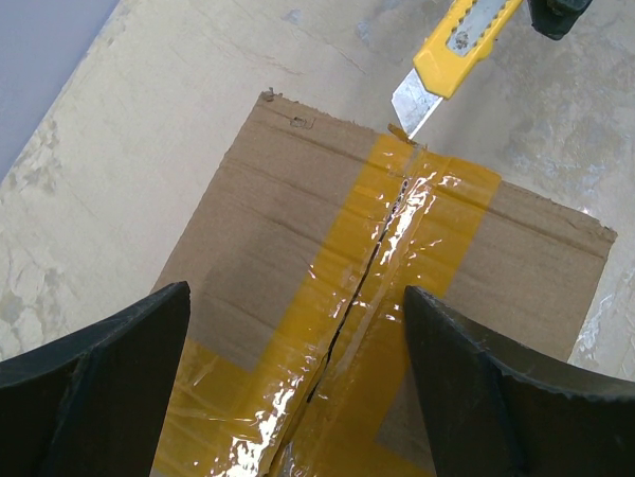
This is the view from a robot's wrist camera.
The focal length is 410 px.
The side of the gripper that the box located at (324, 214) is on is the right.
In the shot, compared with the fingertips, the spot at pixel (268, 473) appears lower.
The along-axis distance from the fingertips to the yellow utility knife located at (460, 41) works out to 9 cm.
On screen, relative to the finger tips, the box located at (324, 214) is higher.
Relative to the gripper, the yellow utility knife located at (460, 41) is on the right.
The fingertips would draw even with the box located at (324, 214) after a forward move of 3 cm.
